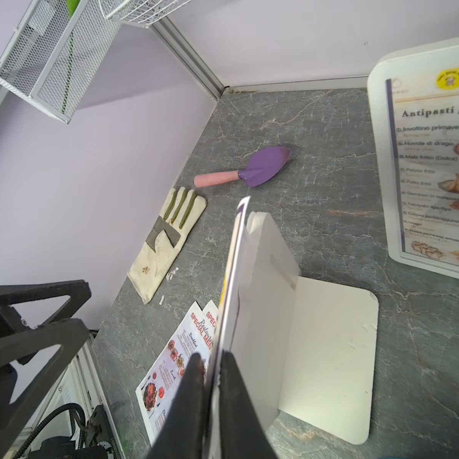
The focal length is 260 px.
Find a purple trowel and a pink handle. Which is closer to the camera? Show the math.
Purple trowel: pixel (269, 160), depth ≈ 47.1 cm
Pink handle: pixel (212, 179), depth ≈ 53.0 cm
Depths: 47.1 < 53.0
Closer: purple trowel
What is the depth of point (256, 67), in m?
0.55
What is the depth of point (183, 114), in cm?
68.3
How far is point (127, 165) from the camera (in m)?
0.64
